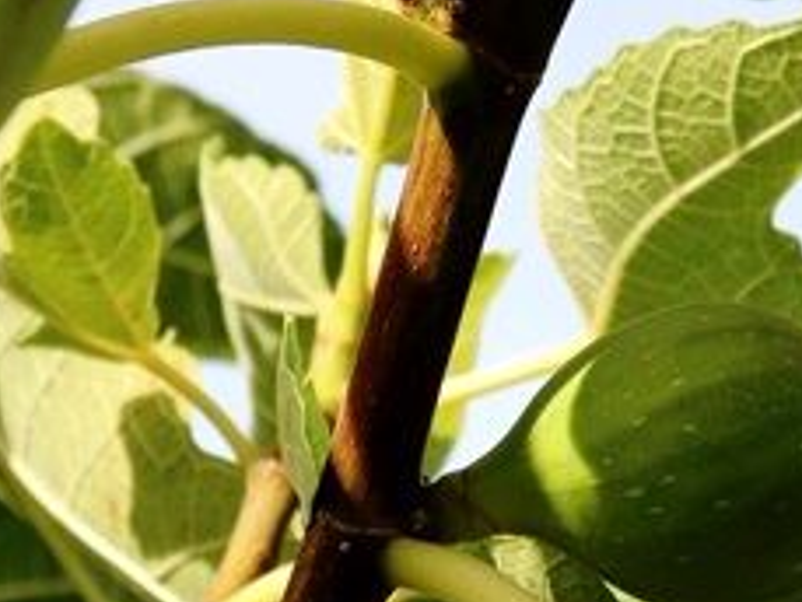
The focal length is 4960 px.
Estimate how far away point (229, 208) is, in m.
0.75
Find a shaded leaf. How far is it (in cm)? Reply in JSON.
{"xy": [716, 236], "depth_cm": 69.5}
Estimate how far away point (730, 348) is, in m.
0.55
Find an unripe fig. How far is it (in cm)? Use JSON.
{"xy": [695, 467], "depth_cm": 54.1}
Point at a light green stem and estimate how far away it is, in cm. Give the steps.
Location: (257, 29)
Edge pixels: (57, 40), (453, 40)
Size in pixels = 453 - 57 = 396 px
Real size ≈ 4.2 cm
Depth = focal length × real size / size in pixels = 4960 × 4.2 / 396 = 52.6 cm
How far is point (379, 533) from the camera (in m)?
0.54
